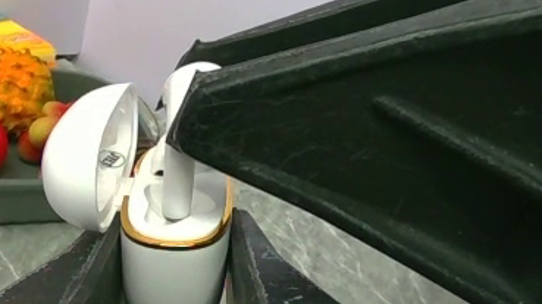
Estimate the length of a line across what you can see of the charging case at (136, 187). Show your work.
True size: about 5.2 cm
Endpoints: (75, 103), (219, 302)
Size in pixels = sqrt((219 - 75)^2 + (302 - 103)^2) = 246 px
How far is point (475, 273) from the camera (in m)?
0.11
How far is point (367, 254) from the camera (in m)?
0.69
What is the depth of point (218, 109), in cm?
10.0
